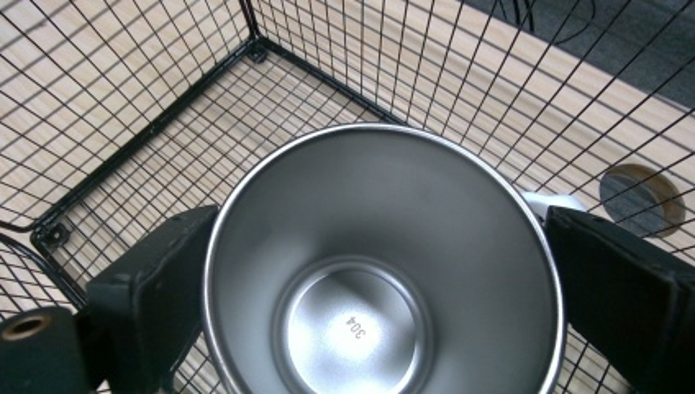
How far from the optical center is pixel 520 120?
238mm

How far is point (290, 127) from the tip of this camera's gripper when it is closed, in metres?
0.149

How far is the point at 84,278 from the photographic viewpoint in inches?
8.09

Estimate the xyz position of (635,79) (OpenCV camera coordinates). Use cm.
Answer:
(73.2, -29.7, 89.8)

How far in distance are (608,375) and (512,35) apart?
23.0 cm

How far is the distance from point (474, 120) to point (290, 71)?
0.443 ft

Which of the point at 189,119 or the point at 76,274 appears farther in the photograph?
the point at 189,119

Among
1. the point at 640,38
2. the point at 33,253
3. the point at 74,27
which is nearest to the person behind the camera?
the point at 33,253

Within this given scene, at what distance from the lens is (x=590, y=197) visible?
217mm

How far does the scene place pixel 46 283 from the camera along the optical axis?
0.206m

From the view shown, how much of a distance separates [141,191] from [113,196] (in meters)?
0.018

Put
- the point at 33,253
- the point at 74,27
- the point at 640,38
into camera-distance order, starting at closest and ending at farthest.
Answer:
the point at 33,253 → the point at 74,27 → the point at 640,38

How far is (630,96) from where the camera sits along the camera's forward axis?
243 mm

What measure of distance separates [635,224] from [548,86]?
10.6 centimetres

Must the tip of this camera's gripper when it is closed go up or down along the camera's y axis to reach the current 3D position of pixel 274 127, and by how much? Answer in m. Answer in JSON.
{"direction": "up", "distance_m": 0.054}

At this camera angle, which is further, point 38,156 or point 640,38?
point 640,38

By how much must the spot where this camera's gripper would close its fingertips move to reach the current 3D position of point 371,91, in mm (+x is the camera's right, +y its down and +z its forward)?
(8, -80, 137)

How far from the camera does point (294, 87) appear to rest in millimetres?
255

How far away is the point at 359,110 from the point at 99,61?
20.2 centimetres

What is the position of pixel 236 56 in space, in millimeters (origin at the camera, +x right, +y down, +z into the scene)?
(-82, -104, 264)

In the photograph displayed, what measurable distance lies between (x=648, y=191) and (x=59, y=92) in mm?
405

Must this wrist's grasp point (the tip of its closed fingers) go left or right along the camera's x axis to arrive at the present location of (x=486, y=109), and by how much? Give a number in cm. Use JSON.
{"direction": "right", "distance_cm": 8.6}

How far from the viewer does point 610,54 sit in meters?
0.922

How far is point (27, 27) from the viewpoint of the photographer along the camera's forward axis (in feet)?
0.940

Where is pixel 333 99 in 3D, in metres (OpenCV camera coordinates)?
(-0.009, -0.068, 0.250)

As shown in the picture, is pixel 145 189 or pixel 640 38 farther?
pixel 640 38

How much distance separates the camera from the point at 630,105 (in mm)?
239
